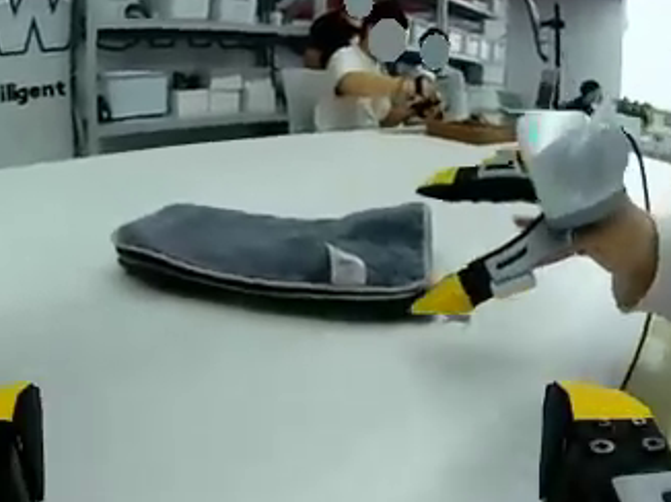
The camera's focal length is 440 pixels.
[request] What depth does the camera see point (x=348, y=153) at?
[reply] 118.0 cm
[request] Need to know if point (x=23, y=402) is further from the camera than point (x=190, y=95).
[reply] Nope
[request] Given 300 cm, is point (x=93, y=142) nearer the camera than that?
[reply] Yep
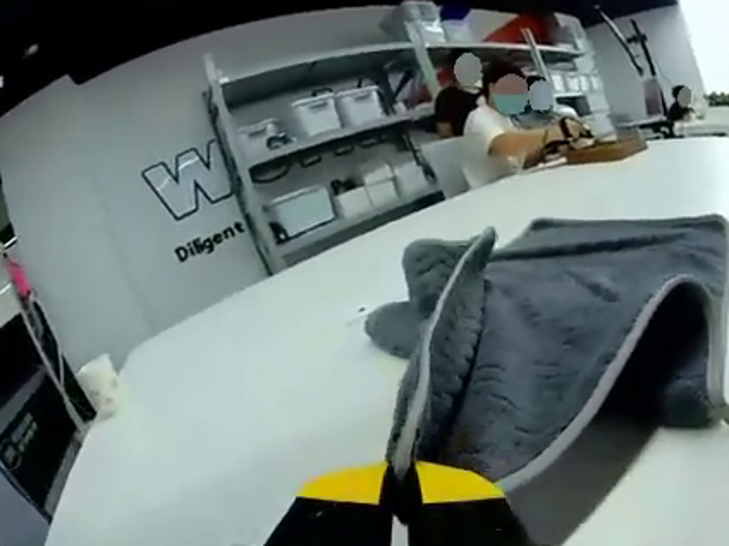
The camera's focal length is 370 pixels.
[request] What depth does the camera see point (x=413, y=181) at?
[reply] 278.7 cm
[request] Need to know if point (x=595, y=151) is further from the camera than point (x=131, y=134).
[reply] Nope
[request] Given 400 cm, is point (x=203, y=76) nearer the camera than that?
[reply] Yep
